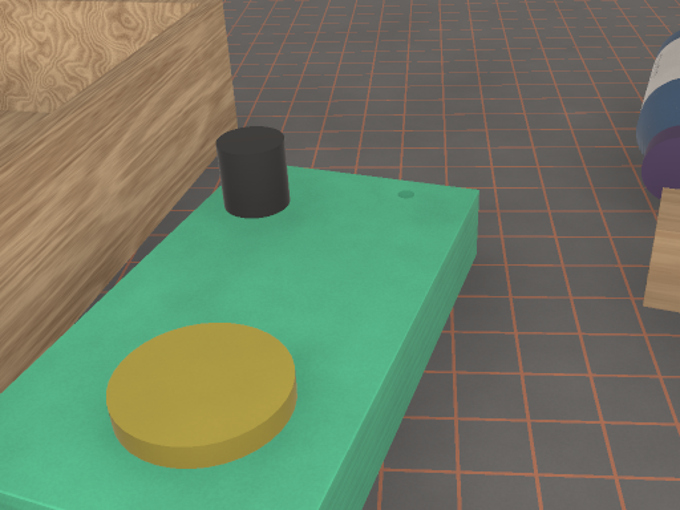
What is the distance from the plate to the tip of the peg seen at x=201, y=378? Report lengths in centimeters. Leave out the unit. 0.7
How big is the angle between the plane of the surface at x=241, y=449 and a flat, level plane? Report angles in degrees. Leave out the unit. 89
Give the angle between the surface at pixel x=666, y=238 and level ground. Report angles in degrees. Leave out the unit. 89
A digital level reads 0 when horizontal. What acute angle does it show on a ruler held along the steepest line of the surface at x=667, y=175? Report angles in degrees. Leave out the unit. 90
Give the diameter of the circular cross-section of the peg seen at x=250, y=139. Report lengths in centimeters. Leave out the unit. 2.5
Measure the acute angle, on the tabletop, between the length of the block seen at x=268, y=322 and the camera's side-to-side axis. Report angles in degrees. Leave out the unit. 69
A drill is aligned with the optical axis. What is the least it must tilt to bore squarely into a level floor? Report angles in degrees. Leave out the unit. 58
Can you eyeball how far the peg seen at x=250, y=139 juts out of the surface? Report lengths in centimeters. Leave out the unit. 2.6
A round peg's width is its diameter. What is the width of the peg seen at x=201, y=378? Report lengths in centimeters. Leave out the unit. 5.0
